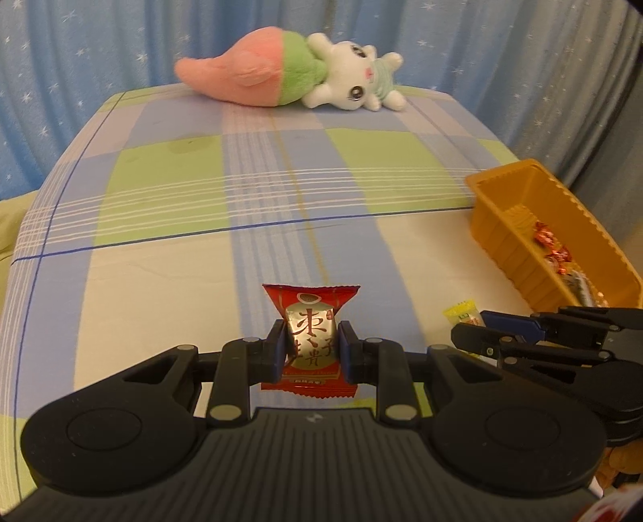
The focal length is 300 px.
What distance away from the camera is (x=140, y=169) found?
1.046ft

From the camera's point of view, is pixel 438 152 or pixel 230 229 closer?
pixel 230 229

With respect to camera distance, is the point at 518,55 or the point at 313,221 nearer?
the point at 313,221

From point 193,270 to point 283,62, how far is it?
0.307m

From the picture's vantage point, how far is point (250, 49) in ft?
1.140

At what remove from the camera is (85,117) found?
526 mm

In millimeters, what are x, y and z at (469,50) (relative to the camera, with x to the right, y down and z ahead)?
(447, -585, 628)

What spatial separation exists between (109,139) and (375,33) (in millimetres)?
627

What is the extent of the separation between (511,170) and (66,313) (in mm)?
509

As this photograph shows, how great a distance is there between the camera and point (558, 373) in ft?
0.311

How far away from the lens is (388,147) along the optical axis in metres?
0.401

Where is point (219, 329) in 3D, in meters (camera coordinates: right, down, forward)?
(-0.072, 0.058, 0.217)

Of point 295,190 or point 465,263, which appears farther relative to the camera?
point 295,190

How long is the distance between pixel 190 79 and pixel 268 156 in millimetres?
233

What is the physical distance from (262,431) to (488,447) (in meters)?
0.047

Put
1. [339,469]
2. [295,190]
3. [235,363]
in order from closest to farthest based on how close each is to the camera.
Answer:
[339,469], [235,363], [295,190]

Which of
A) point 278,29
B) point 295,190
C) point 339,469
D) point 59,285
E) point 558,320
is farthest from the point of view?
point 278,29

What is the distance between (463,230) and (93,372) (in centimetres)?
39.3

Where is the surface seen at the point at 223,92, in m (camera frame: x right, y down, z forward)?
(-0.141, -0.253, 0.405)

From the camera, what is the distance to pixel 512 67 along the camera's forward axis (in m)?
0.620

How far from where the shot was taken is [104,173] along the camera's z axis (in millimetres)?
309

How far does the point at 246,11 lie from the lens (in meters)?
0.500

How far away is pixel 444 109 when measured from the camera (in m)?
0.543
